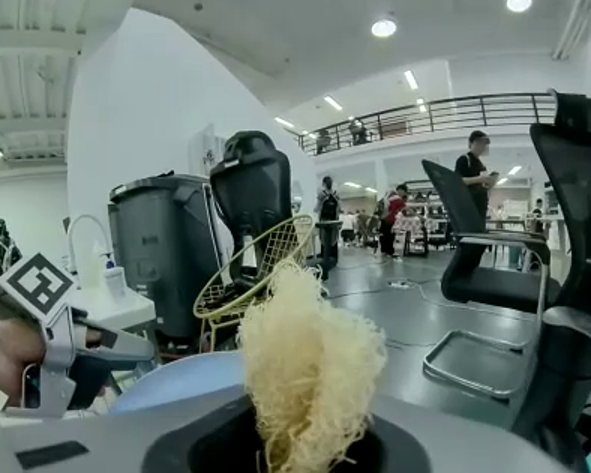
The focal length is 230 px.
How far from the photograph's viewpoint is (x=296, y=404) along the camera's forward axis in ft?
0.23

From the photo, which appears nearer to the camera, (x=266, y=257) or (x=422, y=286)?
(x=266, y=257)

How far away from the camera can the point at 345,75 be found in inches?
208.98

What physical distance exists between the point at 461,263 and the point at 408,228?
3921 millimetres

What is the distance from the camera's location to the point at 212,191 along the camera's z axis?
124.5 cm

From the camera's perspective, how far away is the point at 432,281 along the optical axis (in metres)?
2.26

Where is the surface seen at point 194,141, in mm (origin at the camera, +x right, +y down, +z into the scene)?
(-1201, -1156, 2564)

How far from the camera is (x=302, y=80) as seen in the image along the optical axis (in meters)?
5.83

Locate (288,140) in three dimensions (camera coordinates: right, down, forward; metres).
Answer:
(-0.126, -1.782, 4.134)

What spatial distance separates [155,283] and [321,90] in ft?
21.36

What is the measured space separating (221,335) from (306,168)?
12.837ft

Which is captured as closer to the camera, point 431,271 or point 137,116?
point 137,116

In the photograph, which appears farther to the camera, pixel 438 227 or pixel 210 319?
pixel 438 227

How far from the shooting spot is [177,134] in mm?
2422

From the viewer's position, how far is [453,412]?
0.58m

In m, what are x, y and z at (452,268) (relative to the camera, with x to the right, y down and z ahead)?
(0.635, 0.111, 0.804)

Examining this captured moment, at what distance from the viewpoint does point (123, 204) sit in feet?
3.83

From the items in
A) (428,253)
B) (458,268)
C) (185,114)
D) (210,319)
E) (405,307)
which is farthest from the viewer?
(428,253)

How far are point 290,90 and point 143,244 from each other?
6600mm

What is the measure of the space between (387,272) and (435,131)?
362.9 cm

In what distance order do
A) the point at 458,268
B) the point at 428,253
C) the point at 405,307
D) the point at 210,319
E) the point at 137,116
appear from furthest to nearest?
the point at 428,253
the point at 137,116
the point at 405,307
the point at 458,268
the point at 210,319

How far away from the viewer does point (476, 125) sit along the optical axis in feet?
12.57

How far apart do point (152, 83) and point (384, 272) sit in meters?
3.66
